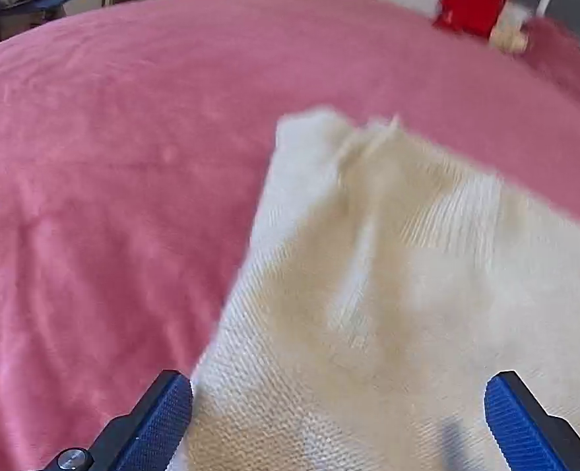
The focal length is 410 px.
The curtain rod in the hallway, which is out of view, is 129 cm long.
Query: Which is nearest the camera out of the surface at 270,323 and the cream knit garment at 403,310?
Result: the surface at 270,323
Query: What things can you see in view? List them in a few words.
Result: Cream cloth, pink bedspread, red object, gripper fingers
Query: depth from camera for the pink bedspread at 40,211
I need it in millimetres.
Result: approximately 201 mm
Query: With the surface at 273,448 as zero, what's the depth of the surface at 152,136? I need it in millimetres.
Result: approximately 164 mm
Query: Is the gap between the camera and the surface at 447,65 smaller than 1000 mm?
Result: yes
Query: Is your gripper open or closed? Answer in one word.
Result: Open
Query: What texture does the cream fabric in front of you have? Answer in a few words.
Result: Ribbed, knitted texture
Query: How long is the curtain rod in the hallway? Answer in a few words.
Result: 129 cm
